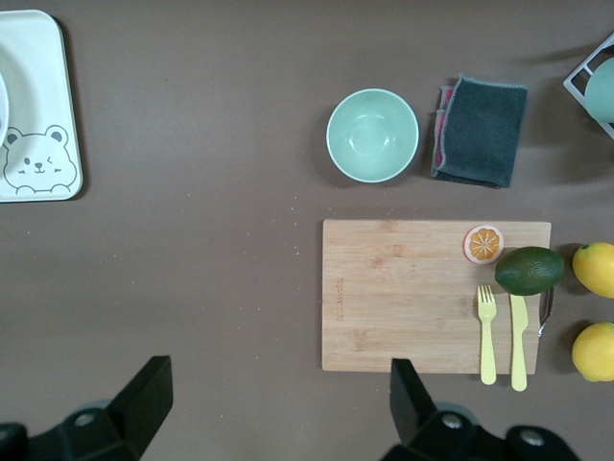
(1) Estimate the distance between the camera and the spot at (518, 230). I need it in centimetres. Just the number.
Solution: 53.6
(2) The spot at (549, 398) from the spot at (141, 288), distance in centimetres? Just the number.
Solution: 67.4
(3) Distance, the spot at (186, 363) to the spot at (518, 230) in centimetres? Just the number.
Solution: 55.5
